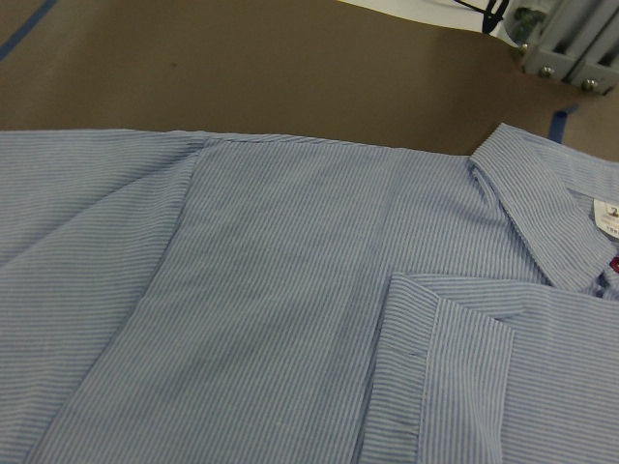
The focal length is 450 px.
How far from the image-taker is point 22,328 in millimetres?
233

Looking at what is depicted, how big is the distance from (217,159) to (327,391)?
0.517ft

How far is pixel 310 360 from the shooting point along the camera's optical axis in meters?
0.232

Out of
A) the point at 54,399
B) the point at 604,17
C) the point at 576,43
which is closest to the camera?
the point at 54,399

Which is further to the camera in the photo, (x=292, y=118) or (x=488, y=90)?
(x=488, y=90)

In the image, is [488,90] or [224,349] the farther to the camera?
[488,90]

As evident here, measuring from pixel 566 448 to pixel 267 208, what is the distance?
0.664 ft

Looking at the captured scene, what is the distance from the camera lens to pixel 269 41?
0.344m

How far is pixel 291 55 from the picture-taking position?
33.8 centimetres

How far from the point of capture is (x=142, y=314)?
0.791 ft

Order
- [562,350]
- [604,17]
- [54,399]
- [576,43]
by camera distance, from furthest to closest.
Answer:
[576,43] → [604,17] → [562,350] → [54,399]

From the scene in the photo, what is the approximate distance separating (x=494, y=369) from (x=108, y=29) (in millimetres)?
354

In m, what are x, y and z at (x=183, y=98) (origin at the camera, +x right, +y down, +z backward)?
(-0.089, -0.093, -0.313)

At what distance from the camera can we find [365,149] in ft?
0.979

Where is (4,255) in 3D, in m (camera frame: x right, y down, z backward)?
(-0.173, 0.014, -0.251)

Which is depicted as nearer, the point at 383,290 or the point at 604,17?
the point at 383,290

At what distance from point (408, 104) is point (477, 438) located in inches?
8.60

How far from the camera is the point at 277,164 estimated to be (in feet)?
0.951

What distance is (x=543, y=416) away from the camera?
0.225 metres

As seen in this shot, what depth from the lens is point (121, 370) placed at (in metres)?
0.226

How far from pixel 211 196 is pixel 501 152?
19.1cm

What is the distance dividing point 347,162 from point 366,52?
10.7 cm

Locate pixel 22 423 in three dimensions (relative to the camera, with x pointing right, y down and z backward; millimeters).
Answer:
(-137, 92, -211)
